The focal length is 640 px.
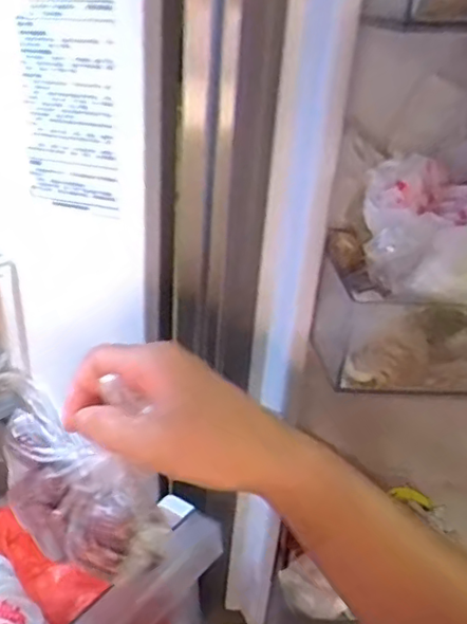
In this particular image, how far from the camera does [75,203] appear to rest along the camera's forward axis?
18.99 inches

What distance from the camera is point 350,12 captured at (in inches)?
13.67

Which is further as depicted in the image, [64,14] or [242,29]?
[64,14]

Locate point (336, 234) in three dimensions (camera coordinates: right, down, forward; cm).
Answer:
(6.3, -4.6, 43.1)

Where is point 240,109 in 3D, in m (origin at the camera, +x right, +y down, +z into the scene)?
(0.002, -0.116, 0.404)

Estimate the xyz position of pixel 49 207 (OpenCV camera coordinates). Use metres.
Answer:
(-0.143, -0.079, 0.498)

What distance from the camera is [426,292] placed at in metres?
0.34

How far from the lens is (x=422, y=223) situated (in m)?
0.35

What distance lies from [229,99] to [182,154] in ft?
0.19

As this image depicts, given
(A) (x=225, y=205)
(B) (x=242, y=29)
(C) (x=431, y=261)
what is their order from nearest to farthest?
(C) (x=431, y=261) < (B) (x=242, y=29) < (A) (x=225, y=205)

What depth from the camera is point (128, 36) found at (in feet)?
1.39

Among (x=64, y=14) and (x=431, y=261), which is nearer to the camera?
(x=431, y=261)

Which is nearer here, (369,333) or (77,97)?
(369,333)

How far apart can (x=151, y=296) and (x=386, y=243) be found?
21.2 cm

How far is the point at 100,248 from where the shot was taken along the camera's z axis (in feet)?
1.62

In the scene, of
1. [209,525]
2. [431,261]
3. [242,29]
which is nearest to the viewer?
[431,261]

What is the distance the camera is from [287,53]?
0.39 meters

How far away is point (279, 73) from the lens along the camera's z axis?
0.40 m

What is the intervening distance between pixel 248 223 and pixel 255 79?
0.271ft

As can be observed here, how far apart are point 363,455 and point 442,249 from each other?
0.27 meters

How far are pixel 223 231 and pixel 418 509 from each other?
239mm

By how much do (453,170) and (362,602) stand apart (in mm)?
236

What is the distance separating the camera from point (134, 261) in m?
0.48
